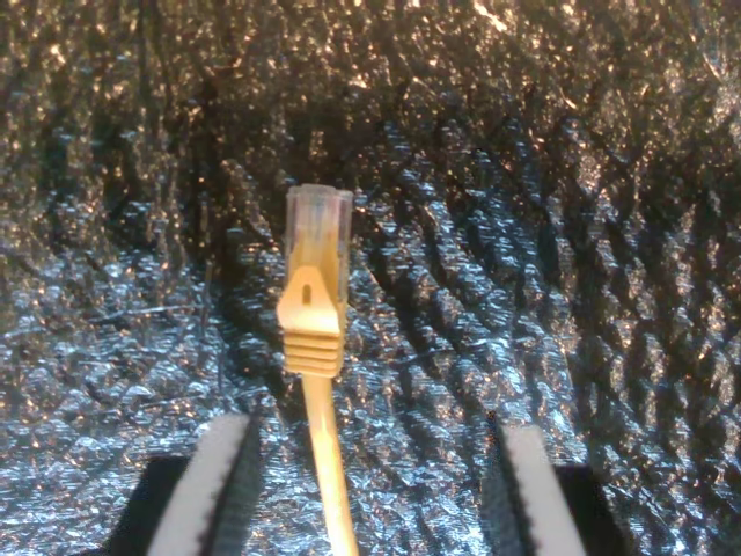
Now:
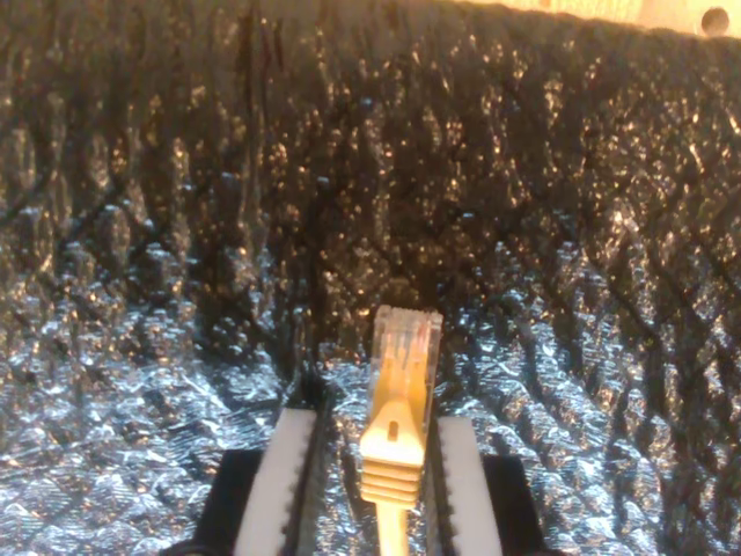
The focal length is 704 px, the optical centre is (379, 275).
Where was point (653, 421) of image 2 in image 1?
[555, 297]
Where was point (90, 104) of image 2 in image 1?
out of view
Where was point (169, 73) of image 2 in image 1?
out of view
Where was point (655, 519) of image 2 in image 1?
[570, 399]
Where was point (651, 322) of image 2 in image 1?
[541, 197]
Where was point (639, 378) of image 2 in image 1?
[536, 254]
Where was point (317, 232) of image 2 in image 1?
[213, 114]
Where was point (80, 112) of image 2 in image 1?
out of view
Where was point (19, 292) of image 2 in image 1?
out of view
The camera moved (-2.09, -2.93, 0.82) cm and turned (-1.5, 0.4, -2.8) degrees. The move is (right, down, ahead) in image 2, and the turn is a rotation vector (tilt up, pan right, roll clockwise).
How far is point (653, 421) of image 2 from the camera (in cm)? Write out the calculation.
In image 1: (555, 297)
Lens distortion: small
Corrected for the turn = (555, 297) rotated by (1.5, -0.4, 2.8) degrees = (549, 287)
Parallax in y = 287 − 421 = -134 px
Pixels from centre = 287 − 275 = 12 px
Depth = (focal length × move down − pixels from centre × move ahead) ÷ parallax = (704 × (-2.93) − 12 × 0.82) ÷ (-134) = (-2062.72 − 9.84) ÷ (-134) = -2072.56 ÷ (-134) = 15.5 cm
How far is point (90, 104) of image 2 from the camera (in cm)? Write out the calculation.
In image 1: out of view, so can't triangulate
Depth ≈ 12.1 cm
